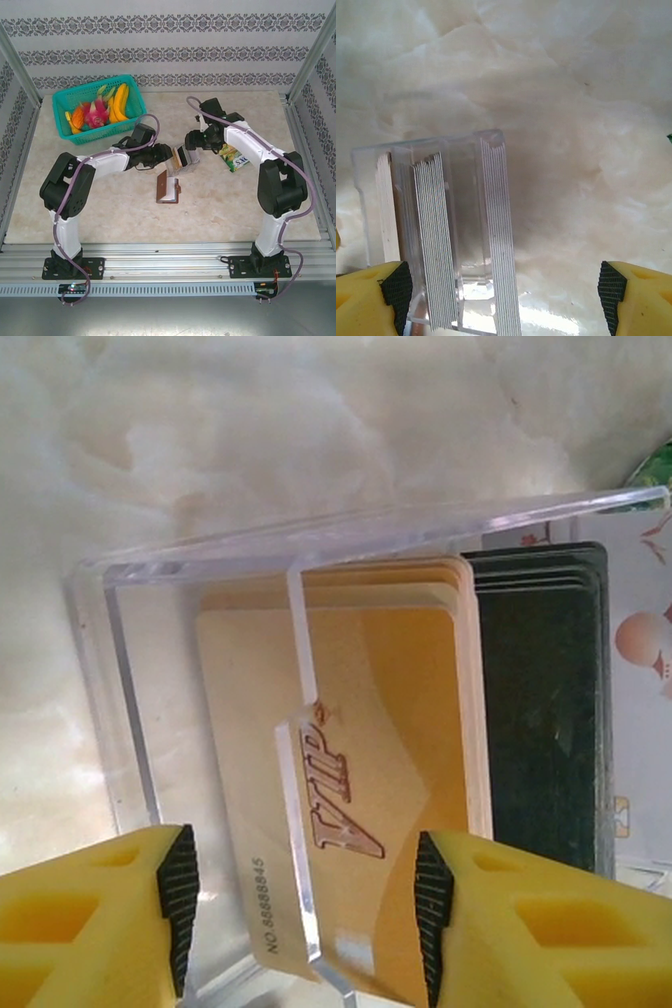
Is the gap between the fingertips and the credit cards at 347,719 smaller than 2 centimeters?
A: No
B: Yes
A
